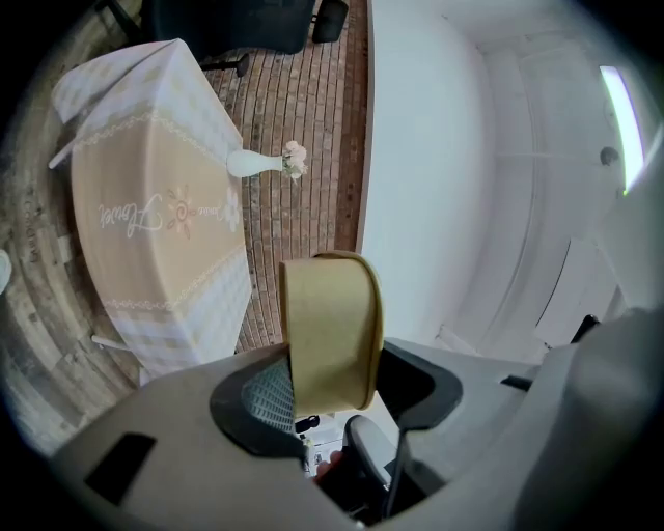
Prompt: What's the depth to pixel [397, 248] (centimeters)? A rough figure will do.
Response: Roughly 108cm.

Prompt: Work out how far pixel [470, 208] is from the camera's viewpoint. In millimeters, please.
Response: About 1189mm from the camera.

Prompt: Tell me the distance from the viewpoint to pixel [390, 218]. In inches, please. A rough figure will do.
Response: Its depth is about 39in.

